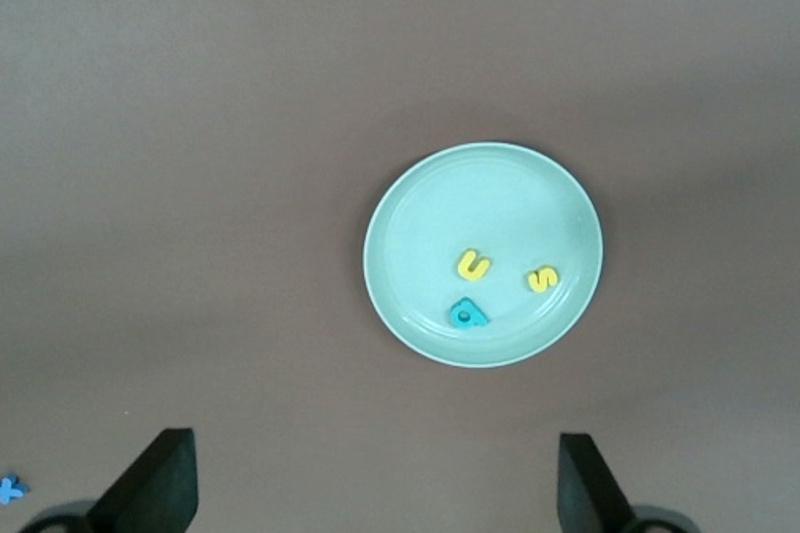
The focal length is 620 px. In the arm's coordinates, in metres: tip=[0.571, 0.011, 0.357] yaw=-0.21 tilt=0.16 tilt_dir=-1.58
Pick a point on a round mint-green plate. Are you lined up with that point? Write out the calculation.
Round mint-green plate: pixel (406, 204)
Going straight down, the gripper lands at: (392, 182)
Offset right in the image: about 0.011 m
Offset up in the image: about -0.020 m
Image right, in the arm's axes = (cos(yaw), sin(yaw)) = (cos(-0.21), sin(-0.21)) = (0.978, -0.208)
Image up, in the arm's axes = (-sin(yaw), cos(yaw)) = (0.208, 0.978)
Move = offset right * image right + offset up * image up = 0.011 * (0.978, -0.208) + (-0.020) * (0.208, 0.978) = (0.007, -0.022) m
New position = tip + move = (0.571, 0.011) + (0.007, -0.022) = (0.578, -0.011) m
Distance to move = sqrt(0.007^2 + (-0.022)^2) = 0.023 m
Lined up (within 0.02 m)? 0.023 >= 0.02, so no
